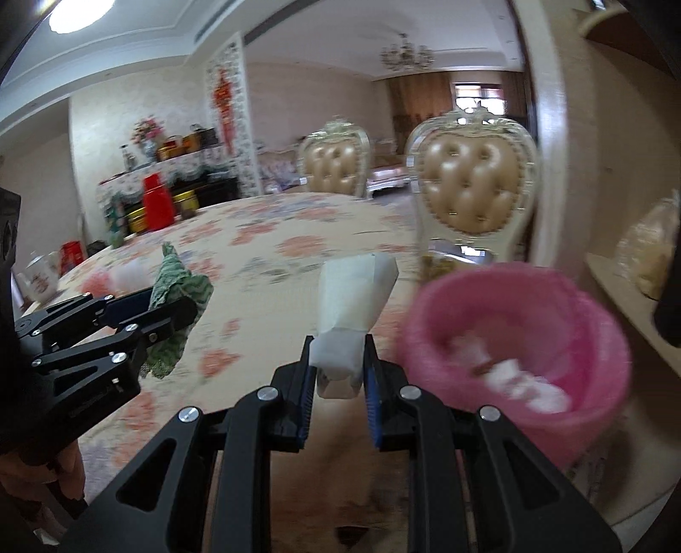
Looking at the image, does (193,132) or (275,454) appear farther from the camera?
(193,132)

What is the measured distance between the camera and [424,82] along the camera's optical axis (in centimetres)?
409.9

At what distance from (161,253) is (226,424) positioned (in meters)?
0.699

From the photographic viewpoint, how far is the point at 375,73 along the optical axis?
4149 millimetres

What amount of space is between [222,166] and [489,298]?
310.7 cm

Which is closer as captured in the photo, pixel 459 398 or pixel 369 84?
pixel 459 398

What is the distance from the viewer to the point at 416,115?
182.30 inches

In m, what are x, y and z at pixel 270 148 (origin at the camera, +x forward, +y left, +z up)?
(3.385, 1.028, 1.906)

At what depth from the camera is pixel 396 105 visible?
476.7cm

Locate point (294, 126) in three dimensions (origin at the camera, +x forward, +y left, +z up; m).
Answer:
(3.588, 0.724, 2.413)

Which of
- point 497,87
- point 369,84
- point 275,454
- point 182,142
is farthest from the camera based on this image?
point 369,84

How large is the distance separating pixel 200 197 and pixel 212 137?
78.4 centimetres

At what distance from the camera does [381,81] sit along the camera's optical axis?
4615 mm

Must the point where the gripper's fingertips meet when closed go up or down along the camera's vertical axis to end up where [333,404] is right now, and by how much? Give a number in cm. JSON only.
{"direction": "down", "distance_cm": 5.5}

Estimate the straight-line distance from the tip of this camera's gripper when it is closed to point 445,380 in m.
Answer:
0.083

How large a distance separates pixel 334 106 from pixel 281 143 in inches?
58.43

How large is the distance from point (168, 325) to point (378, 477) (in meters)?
0.150

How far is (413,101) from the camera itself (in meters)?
4.488

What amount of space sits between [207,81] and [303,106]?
1.746m

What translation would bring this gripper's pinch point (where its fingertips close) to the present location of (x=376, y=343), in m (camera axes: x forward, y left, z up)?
(0.099, -0.031, -0.021)

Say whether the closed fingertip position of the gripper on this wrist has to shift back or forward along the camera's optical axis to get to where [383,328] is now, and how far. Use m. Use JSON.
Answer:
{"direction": "forward", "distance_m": 0.116}

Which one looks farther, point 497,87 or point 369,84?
point 369,84

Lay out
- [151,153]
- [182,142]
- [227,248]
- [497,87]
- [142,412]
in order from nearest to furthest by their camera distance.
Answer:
[142,412], [227,248], [151,153], [182,142], [497,87]

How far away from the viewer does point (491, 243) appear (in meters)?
0.855

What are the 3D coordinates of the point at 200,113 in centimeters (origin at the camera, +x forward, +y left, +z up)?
(244.5, 175.5, 207.4)

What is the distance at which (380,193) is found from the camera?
415.1 cm

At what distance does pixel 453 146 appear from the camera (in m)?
0.836
